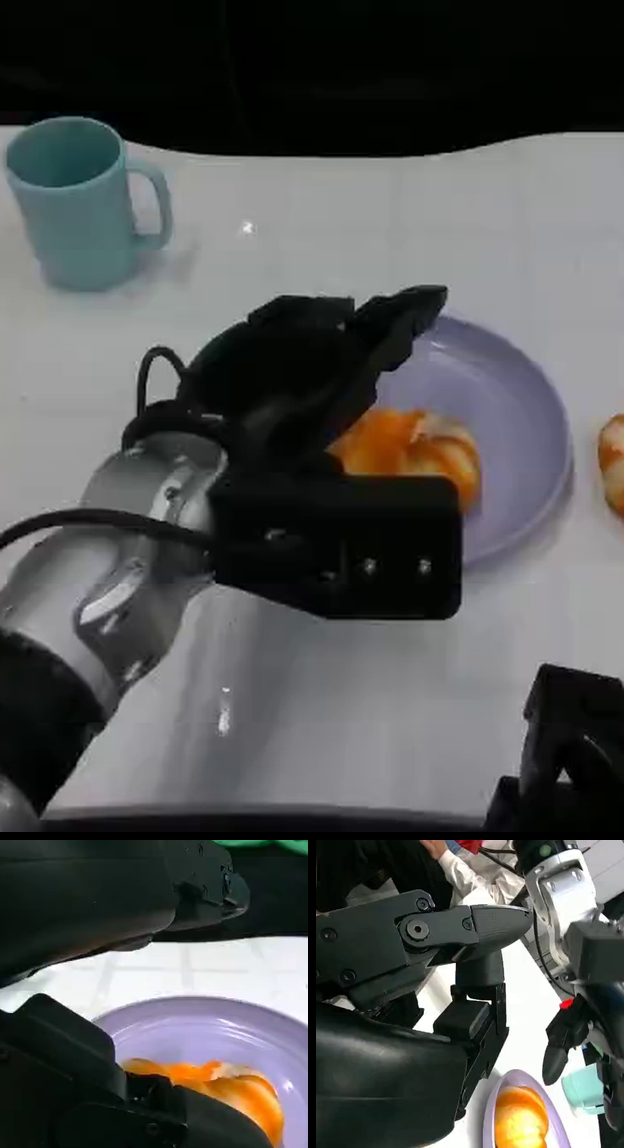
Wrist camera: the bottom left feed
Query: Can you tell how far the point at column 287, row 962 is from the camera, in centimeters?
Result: 44 centimeters
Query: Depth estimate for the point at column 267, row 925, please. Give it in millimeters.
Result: 736 millimeters
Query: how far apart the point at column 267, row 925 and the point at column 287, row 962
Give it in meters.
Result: 0.32 meters
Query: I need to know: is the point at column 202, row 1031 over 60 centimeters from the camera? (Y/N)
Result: N
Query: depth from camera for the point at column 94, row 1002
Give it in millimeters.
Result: 360 millimeters
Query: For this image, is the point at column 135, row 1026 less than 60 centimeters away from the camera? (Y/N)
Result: Y
